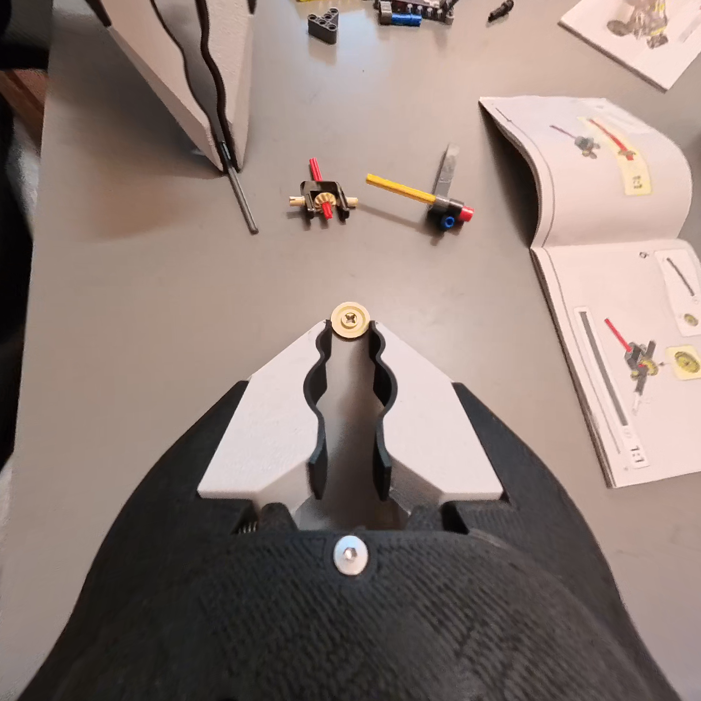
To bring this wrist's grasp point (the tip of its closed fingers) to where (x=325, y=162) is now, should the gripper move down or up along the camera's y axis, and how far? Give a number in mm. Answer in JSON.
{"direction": "up", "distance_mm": 105}

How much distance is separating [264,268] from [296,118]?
0.11m

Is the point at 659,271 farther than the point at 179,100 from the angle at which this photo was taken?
Yes

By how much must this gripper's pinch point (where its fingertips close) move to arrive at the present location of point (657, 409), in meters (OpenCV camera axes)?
(0.166, 0.046, 0.006)

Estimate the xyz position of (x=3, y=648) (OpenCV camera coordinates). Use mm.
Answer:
(-129, 110, 109)

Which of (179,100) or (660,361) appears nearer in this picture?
(179,100)

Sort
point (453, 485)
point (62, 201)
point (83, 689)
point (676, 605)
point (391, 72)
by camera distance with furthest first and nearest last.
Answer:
1. point (391, 72)
2. point (62, 201)
3. point (676, 605)
4. point (453, 485)
5. point (83, 689)

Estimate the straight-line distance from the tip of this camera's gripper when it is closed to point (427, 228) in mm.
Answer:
81

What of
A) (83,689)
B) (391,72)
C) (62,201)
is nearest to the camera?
(83,689)

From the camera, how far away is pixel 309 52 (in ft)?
0.69

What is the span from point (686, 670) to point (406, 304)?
20.4cm

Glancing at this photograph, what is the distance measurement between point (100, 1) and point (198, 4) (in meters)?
0.04

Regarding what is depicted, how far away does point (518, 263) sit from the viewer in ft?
0.59

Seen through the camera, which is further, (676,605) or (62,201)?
(62,201)

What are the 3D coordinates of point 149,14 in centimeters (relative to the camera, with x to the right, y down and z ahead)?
(-8.4, -14.0, 12.3)

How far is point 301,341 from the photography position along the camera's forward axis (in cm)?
11.4

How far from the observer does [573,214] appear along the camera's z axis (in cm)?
17.4

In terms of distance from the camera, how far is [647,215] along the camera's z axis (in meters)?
0.18

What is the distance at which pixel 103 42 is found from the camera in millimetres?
195

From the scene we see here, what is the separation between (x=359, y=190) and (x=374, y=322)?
0.10m

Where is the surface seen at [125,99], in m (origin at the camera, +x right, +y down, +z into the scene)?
(-0.141, -0.157, 0.184)

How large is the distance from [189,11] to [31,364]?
0.26m

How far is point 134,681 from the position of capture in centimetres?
3.8

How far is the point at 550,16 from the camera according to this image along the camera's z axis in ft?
0.82

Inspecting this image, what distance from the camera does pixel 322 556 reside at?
49 mm

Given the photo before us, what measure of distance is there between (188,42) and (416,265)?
0.732 ft

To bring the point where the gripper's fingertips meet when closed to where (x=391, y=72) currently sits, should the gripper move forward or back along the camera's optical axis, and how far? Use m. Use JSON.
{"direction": "forward", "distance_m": 0.061}
